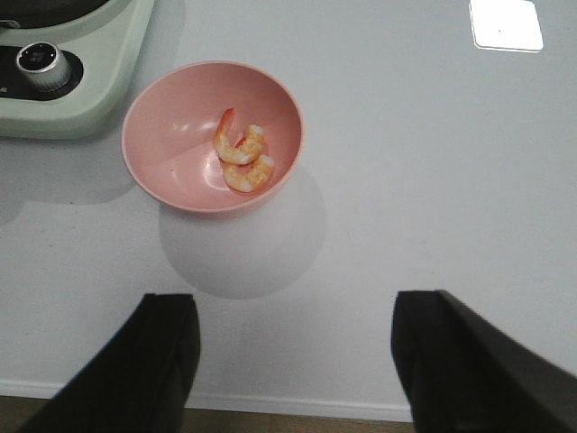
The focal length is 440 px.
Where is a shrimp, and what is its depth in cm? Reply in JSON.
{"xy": [245, 182], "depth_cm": 36.1}
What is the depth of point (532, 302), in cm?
34.1
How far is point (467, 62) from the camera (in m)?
0.442
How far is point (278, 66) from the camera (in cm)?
43.6
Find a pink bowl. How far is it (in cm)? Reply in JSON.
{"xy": [173, 117], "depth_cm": 36.6}
